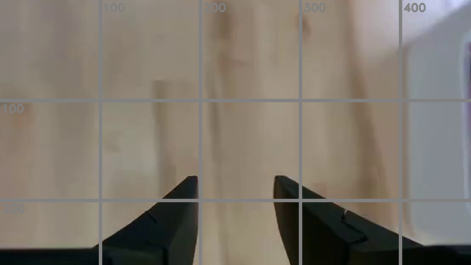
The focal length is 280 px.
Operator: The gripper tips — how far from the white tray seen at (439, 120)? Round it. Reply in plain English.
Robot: Something like 0.18m.
